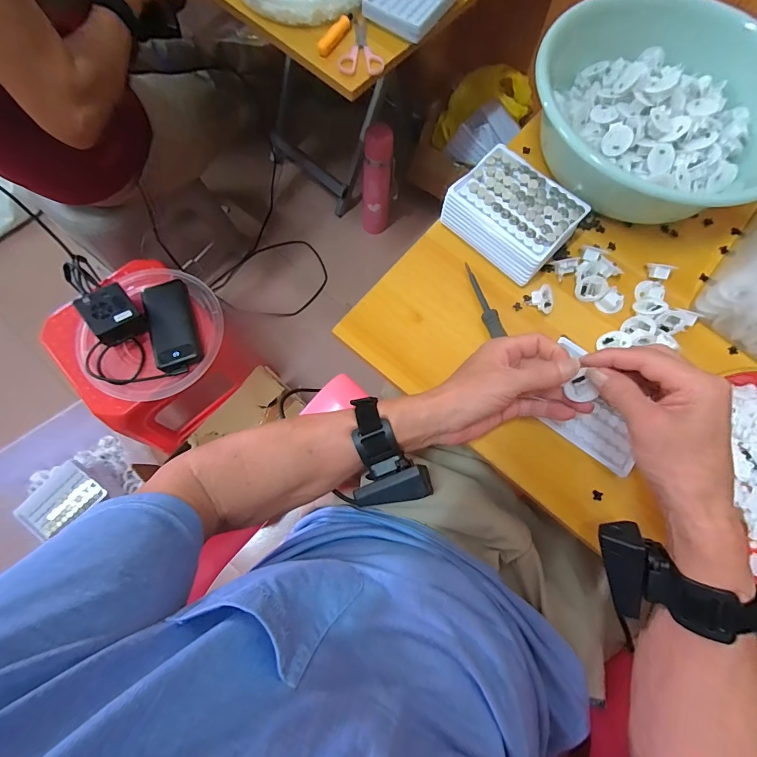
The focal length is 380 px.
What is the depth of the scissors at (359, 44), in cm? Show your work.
Edges: (354, 22), (354, 74)
True size parallel to the image plane ≈ 7.5 cm
Size in the image = 74 − 22 = 52 px
Distance from the camera = focal length × true size ÷ size in the image = 380 × 7.5 ÷ 52 = 54.8 cm
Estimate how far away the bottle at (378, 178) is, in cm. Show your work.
Edges: (378, 122), (378, 234)
True size parallel to the image plane ≈ 26.1 cm
Size in the image = 234 − 122 = 112 px
Distance from the camera = focal length × true size ÷ size in the image = 380 × 26.1 ÷ 112 = 88.6 cm
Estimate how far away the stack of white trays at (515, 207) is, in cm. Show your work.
Edges: (465, 174), (559, 250)
True size parallel to the image plane ≈ 13.8 cm
Size in the image = √((559 − 465)² + (250 − 174)²) = 121 px
Distance from the camera = focal length × true size ÷ size in the image = 380 × 13.8 ÷ 121 = 43.3 cm
